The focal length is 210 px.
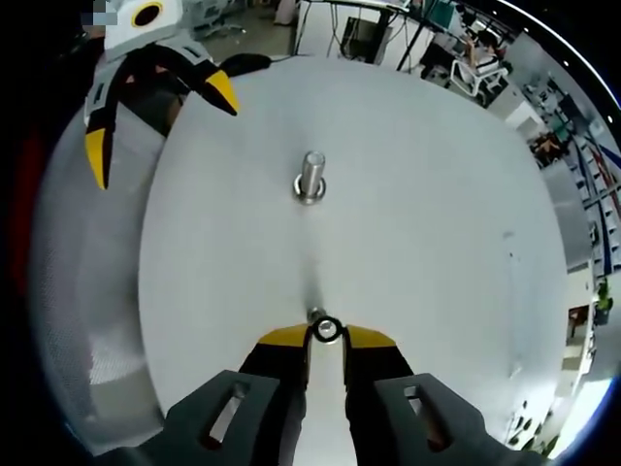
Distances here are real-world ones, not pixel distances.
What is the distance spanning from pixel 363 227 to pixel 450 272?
137mm

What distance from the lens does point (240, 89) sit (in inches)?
10.71

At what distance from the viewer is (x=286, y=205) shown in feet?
0.730

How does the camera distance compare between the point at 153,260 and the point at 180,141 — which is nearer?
the point at 153,260

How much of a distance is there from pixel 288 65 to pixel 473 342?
0.589m

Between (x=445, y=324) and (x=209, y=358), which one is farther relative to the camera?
(x=445, y=324)

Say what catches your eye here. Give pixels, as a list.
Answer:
- small washer [326,331]

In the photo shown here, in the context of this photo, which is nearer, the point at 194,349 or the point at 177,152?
the point at 194,349

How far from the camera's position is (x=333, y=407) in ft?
0.546

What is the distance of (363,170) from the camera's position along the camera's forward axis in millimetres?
251

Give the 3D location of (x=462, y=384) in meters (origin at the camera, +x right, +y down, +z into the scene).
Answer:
(0.212, 0.218, 0.186)

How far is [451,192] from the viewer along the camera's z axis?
0.268m

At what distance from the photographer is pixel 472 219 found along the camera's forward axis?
0.262 metres

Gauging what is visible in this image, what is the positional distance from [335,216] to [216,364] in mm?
208

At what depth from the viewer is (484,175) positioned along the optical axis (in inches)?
11.96

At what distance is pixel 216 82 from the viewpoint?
0.125 meters

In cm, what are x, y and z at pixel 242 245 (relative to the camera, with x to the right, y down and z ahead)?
(-8.0, 0.8, 20.4)

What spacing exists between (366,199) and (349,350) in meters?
0.190
